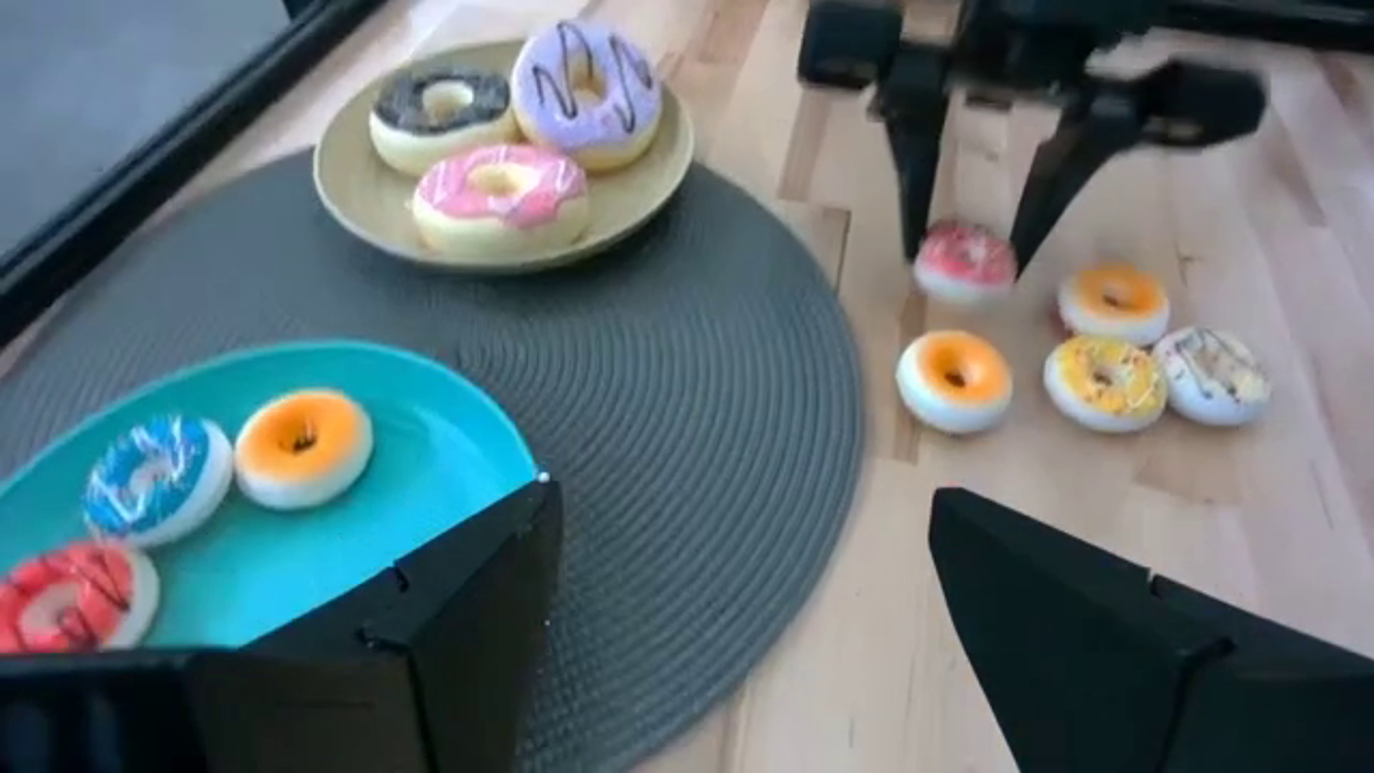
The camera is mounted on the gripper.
Prompt: Which way should the wrist camera pan, right or left, to push the teal plate at <265, 565> out of the image soonest?
Response: right

Prompt: Using only one horizontal arrow key, which one, left or right, walks a crosshair from the small pink sprinkled donut at <499, 205> onto the tiny orange donut at <952, 366>?
Response: right

Prompt: If the picture were rotated 90 degrees clockwise, would the small pink sprinkled donut at <499, 205> appear below or above the tiny orange donut at <952, 366>?
Response: above

Prompt: With x increasing rightward, is the step dx from the teal plate at <265, 565> to the image centre positive?
Response: yes

